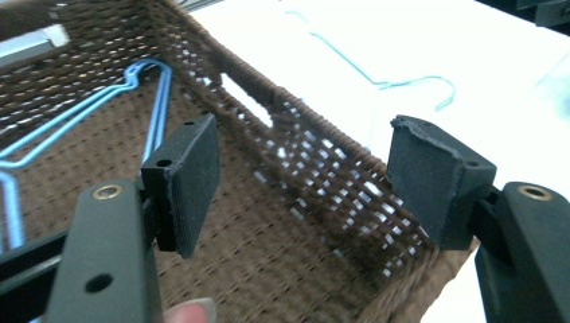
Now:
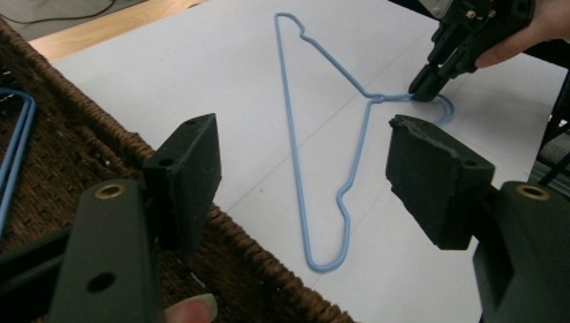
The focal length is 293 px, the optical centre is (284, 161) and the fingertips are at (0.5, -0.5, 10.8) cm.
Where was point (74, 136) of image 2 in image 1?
[214, 95]
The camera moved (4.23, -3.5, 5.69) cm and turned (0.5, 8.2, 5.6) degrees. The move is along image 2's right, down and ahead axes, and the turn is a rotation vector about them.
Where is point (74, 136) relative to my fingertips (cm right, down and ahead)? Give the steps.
Match in image 1: (214, 95)
Lens distortion: small
With the camera's turn undone = (214, 95) rotated by (-0.5, -8.2, -5.6) degrees = (162, 104)
Parallax in x = 162 - 74 = 88 px
Pixels from centre = 162 - 284 = -122 px
Depth = (focal length * move right - pixels from centre * move ahead) / parallax = (293 * 4.23 - (-122) * 5.69) / 88 = (1239.39 - (-694.18)) / 88 = 1933.57 / 88 = 22.0 cm
Right of the camera ≈ -16.0 cm
Down from the camera ≈ -1.9 cm
From the fingertips = (right, down, depth) - fingertips = (-16.0, -1.9, 22.0) - (0.5, -0.5, 10.8) = (-16.5, -1.4, 11.2) cm
If I closed now, would that point be between the fingertips? no
